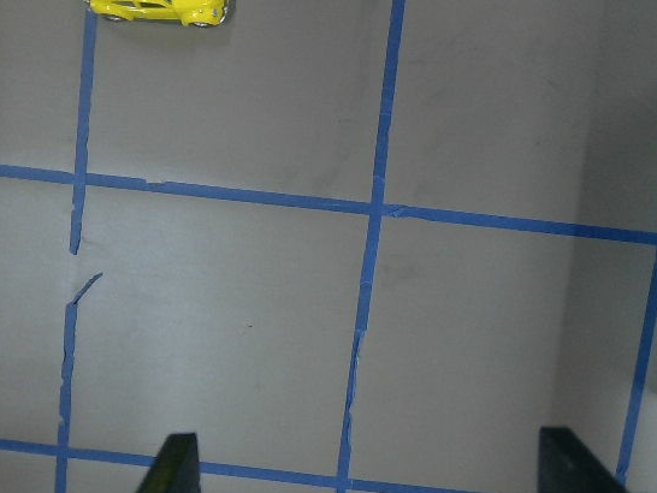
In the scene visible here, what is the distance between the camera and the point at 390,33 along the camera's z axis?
0.438 meters

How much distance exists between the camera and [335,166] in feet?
1.484

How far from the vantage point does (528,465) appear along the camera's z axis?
481 mm

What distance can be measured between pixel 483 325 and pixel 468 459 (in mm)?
119

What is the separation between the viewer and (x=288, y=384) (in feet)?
1.564

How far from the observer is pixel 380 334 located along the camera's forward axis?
46.9cm

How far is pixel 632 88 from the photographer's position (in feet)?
1.441

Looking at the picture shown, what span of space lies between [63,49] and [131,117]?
7.7cm

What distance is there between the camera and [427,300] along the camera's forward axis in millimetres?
465

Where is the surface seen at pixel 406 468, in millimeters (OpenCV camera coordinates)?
(67, 192, 484)

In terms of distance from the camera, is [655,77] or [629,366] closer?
[655,77]

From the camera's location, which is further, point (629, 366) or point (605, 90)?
point (629, 366)

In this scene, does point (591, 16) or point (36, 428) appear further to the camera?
point (36, 428)

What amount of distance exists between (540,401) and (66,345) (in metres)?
0.407

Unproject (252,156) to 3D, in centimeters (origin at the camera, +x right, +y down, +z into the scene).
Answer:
(-6.2, -7.3, 45.3)

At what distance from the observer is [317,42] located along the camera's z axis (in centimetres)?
44.0

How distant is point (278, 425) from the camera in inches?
18.97

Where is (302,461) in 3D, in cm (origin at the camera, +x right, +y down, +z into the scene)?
(-2.2, 18.6, 48.5)

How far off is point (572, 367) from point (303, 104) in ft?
1.028

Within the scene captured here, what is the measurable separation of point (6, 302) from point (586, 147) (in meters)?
0.500

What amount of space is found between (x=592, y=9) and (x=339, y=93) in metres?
0.209
